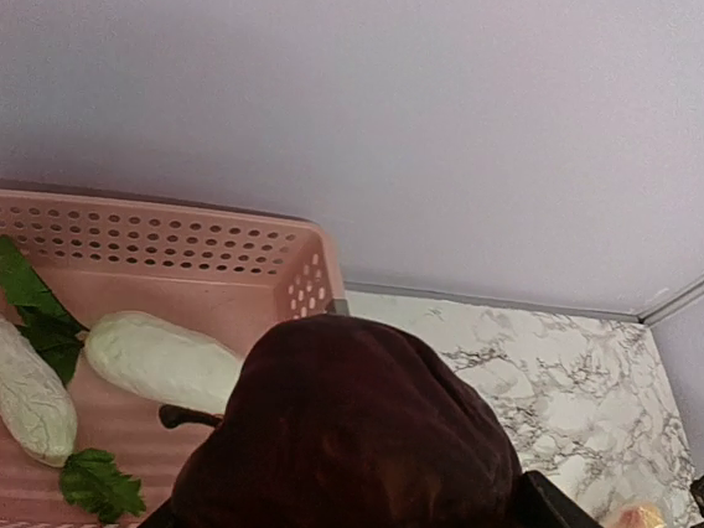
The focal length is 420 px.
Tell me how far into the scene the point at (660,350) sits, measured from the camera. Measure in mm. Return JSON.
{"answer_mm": 728}

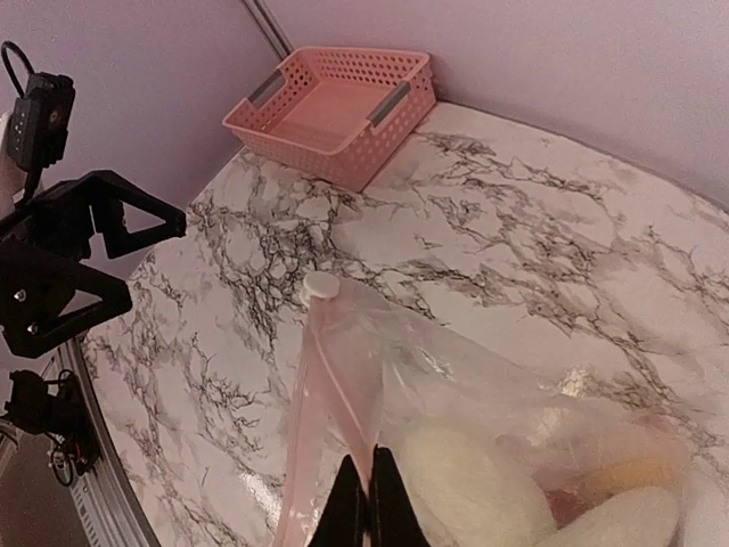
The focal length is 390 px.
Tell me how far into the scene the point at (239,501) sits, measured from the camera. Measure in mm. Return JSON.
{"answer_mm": 356}

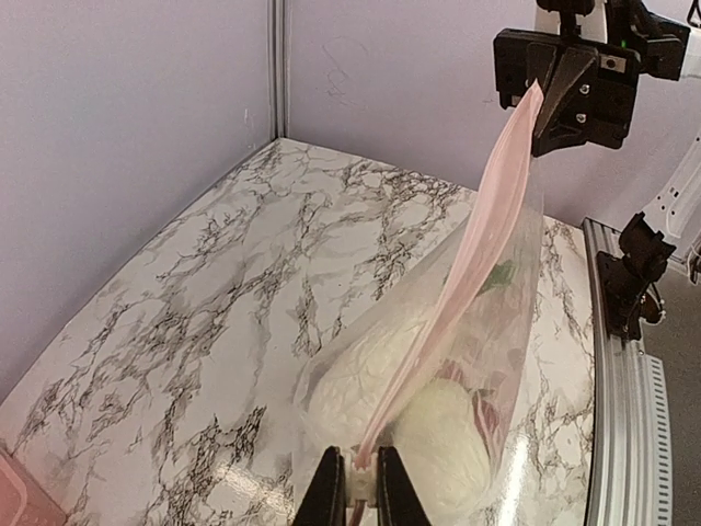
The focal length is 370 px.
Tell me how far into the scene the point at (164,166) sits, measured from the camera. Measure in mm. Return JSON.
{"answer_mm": 546}

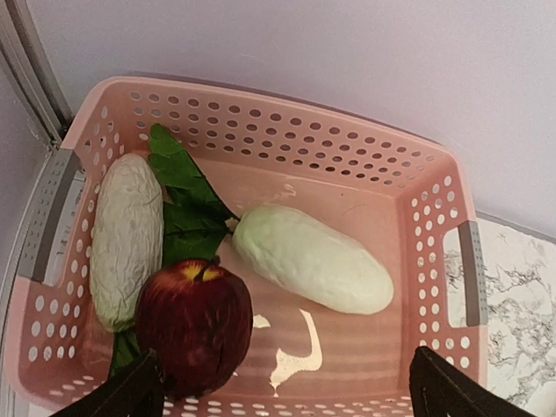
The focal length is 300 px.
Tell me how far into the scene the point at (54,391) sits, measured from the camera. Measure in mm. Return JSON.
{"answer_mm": 112}

